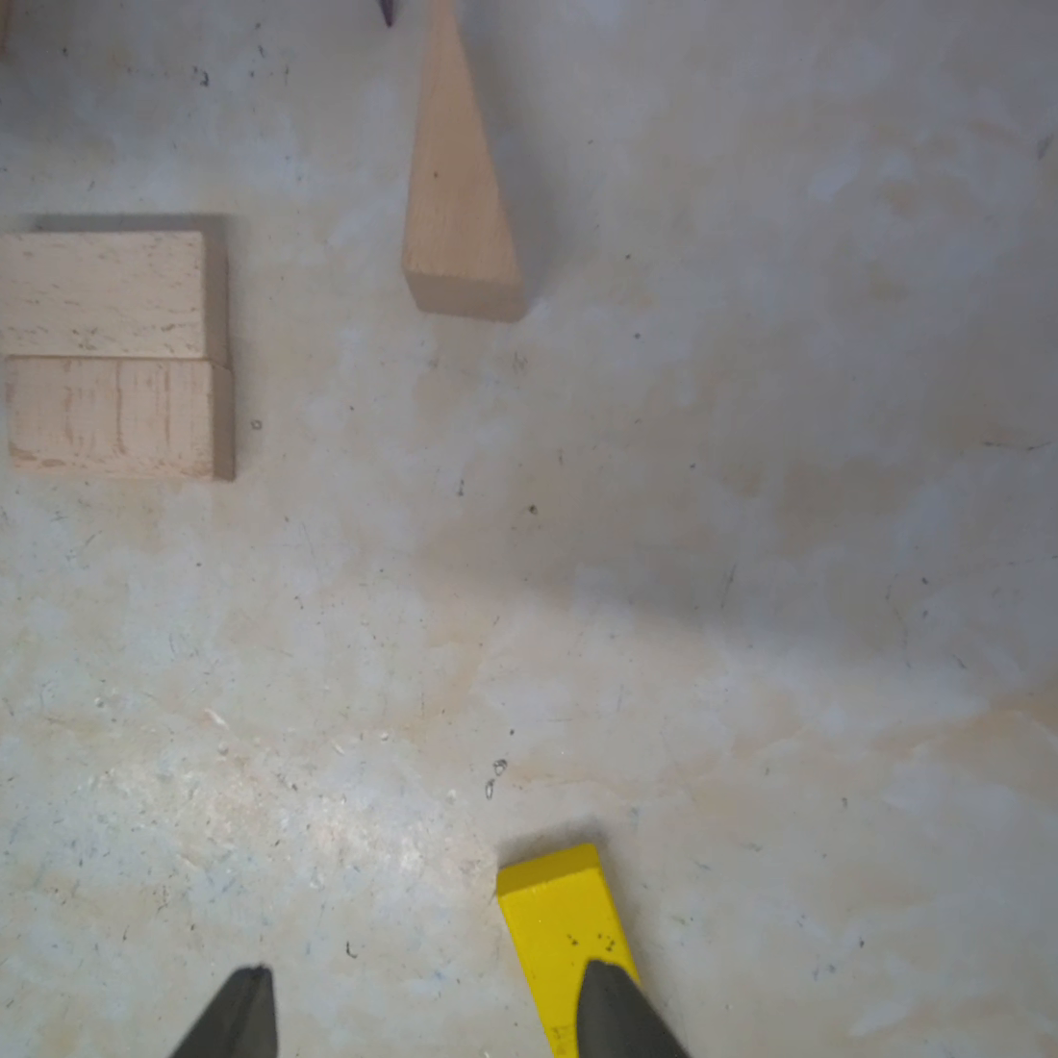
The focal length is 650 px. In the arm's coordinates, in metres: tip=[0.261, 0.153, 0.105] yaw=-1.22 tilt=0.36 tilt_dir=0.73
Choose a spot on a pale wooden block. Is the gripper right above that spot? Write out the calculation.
Pale wooden block: pixel (94, 294)
Spot straight below the gripper: (481, 740)
Gap right in the picture ≈ -0.100 m
Gap up in the picture ≈ 0.112 m
Picture right, in the arm's axes = (cos(yaw), sin(yaw)) = (cos(-1.22), sin(-1.22)) = (0.344, -0.939)
Picture up, in the arm's axes = (-sin(yaw), cos(yaw)) = (0.939, 0.344)
Move = gap right × picture right + gap up × picture up = -0.100 × (0.344, -0.939) + 0.112 × (0.939, 0.344) = (0.071, 0.132) m
New position = tip + move = (0.261, 0.153) + (0.071, 0.132) = (0.332, 0.285) m
Length of the move = √(0.071² + 0.132²) = 0.150 m
Lined up (within 0.02 m)? 0.150 ≥ 0.02, so no
